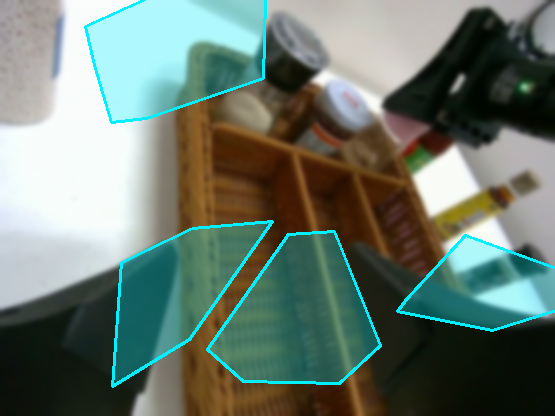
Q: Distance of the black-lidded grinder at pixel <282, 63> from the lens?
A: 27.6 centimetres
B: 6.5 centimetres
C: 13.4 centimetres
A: A
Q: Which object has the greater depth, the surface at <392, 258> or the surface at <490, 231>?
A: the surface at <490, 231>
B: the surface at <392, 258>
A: A
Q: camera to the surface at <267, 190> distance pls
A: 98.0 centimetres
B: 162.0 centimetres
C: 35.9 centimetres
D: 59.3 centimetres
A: C
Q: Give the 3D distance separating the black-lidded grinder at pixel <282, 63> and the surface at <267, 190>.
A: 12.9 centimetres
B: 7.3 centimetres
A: A
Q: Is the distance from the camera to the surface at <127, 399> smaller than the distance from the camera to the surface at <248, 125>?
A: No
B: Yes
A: B
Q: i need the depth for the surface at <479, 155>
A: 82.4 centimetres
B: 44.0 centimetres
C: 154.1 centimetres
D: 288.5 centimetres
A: A
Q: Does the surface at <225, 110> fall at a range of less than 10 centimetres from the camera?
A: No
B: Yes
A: A
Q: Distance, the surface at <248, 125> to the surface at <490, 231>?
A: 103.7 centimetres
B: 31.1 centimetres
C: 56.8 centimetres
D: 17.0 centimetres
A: C
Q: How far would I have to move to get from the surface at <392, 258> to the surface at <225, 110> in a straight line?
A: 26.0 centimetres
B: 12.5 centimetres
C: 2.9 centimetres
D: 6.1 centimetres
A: A
